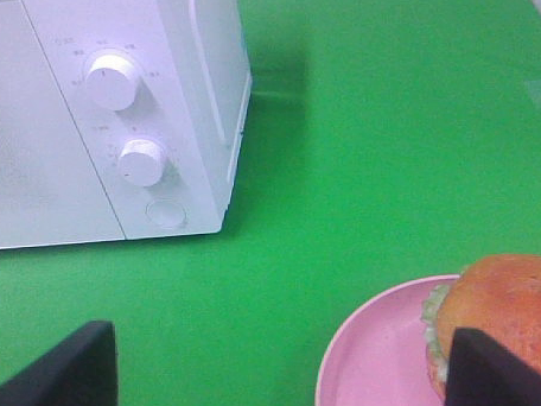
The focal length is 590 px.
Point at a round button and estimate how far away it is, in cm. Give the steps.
Location: (113, 77)
Opposite edges: (100, 106), (124, 58)
Span in the image = sqrt((124 - 100)**2 + (106 - 58)**2) = 54 px
Physical span ~ 4.0 cm
Distance = focal length * physical span / span in the image = 590 * 4.0 / 54 = 43.7 cm
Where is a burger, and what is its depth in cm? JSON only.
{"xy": [532, 303], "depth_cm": 33.1}
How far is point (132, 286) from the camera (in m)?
0.531
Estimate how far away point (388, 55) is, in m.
0.775
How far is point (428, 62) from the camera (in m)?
0.747
